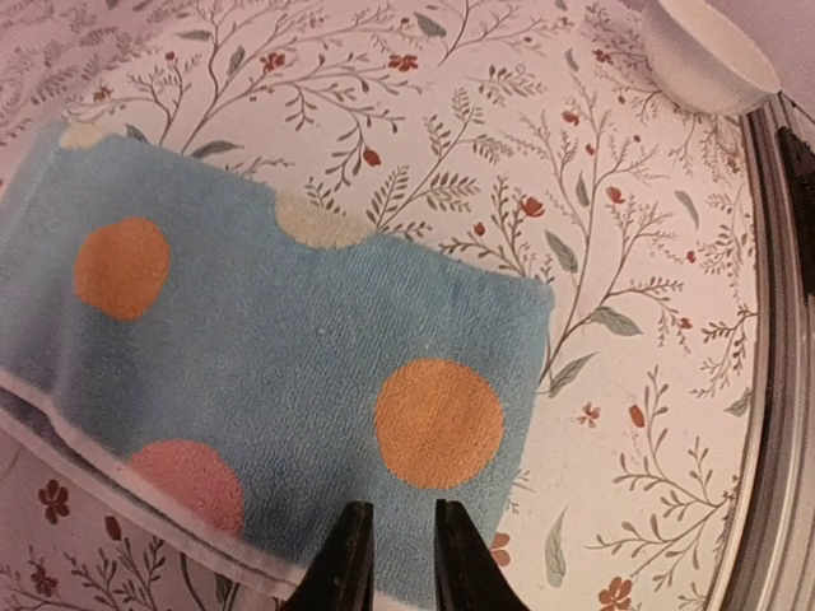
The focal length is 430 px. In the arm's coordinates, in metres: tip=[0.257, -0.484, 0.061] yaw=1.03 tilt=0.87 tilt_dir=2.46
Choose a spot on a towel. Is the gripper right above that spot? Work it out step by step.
Towel: at (238, 363)
Spot straight below the gripper: (387, 508)
Error right in the picture ≈ -0.051 m
Error up in the picture ≈ 0.045 m
Picture right, in the arm's axes = (cos(yaw), sin(yaw)) = (cos(1.03), sin(1.03)) = (0.515, 0.857)
Picture up, in the arm's axes = (-sin(yaw), cos(yaw)) = (-0.857, 0.515)
Move = error right × picture right + error up × picture up = -0.051 × (0.515, 0.857) + 0.045 × (-0.857, 0.515) = (-0.065, -0.021) m
Target = tip + move = (0.257, -0.484) + (-0.065, -0.021) = (0.192, -0.505) m
Distance to move = √((-0.065)² + (-0.021)²) = 0.068 m
Lined up (within 0.02 m)? 0.068 ≥ 0.02, so no
